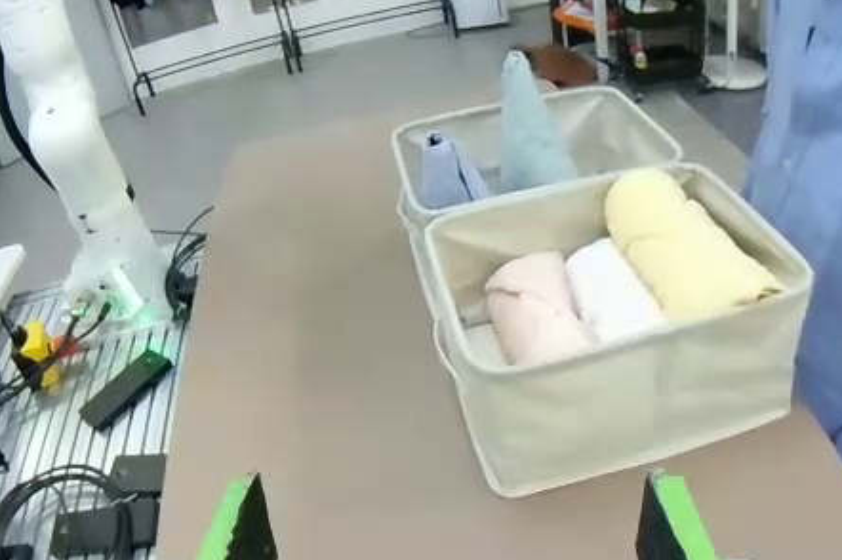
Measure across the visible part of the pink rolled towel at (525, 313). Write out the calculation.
Actual span ≈ 7.9 cm
Opposite edges: (493, 324), (572, 298)
Span in the image = sqrt((572 - 493)^2 + (324 - 298)^2) = 83 px
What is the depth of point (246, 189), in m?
1.040
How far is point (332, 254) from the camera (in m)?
0.862
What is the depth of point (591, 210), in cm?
65.1
